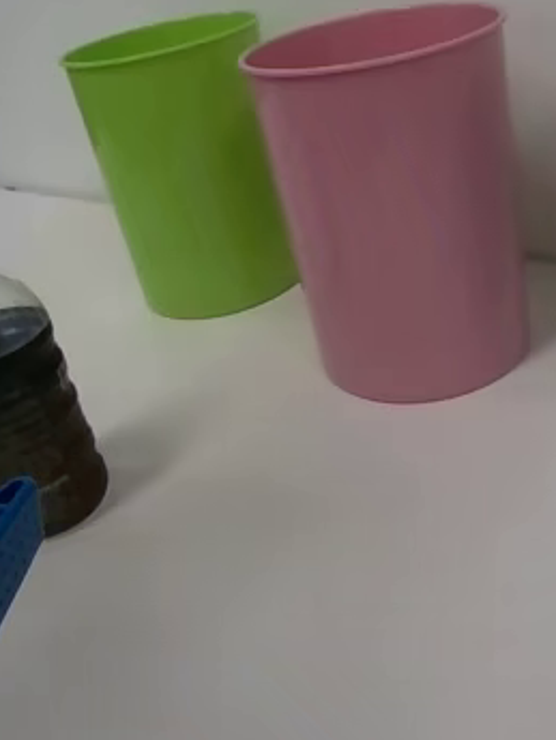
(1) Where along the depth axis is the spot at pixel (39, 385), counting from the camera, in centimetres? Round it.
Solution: ~47 centimeters
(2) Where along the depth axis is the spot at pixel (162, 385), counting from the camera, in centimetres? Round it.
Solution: ~64 centimeters
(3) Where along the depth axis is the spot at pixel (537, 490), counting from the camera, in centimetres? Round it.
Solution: ~45 centimeters
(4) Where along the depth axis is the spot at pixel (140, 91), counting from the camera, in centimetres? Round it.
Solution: ~61 centimeters
